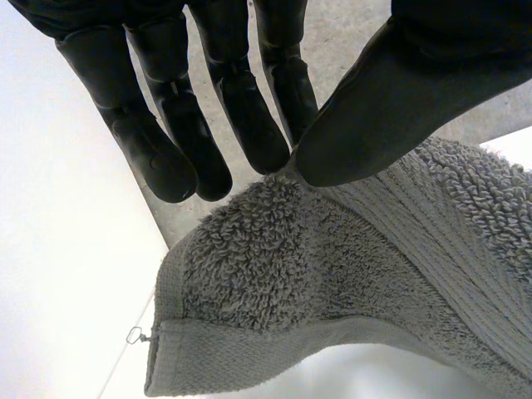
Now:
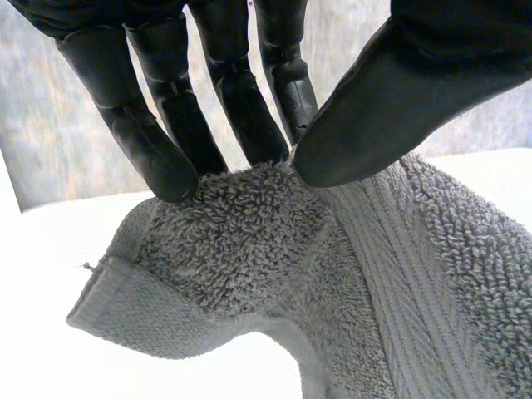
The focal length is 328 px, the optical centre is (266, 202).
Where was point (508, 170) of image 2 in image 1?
out of view
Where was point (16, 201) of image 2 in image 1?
[166, 247]
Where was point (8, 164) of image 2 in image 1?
[154, 214]
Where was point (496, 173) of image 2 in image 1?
out of view
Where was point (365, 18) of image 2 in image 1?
out of view
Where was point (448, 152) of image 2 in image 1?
out of view
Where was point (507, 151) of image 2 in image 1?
out of view
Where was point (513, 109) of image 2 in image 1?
out of view
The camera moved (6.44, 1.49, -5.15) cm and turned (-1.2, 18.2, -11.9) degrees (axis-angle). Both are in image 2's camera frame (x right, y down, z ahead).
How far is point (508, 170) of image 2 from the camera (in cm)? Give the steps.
In image 1: out of view, so can't triangulate
Depth ~ 69.0 cm
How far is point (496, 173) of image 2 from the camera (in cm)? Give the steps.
In image 1: out of view, so can't triangulate
Depth ~ 67.3 cm
